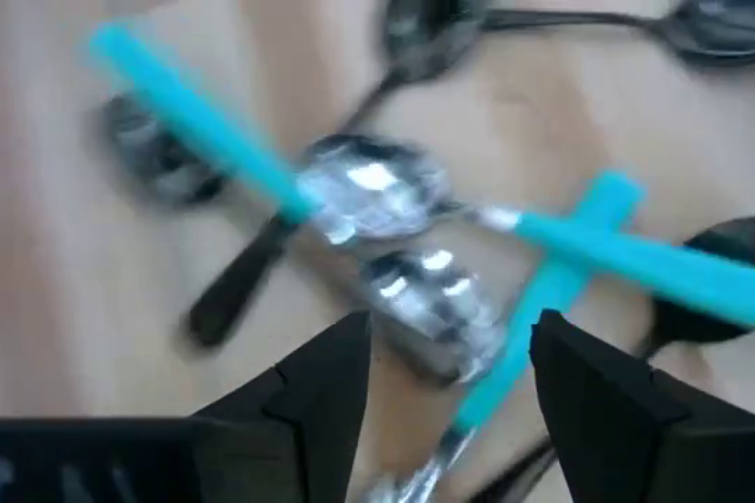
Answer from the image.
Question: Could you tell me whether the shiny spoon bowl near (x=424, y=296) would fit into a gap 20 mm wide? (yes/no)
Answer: No

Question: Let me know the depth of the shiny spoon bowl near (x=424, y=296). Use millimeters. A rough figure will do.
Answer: Approximately 159 mm

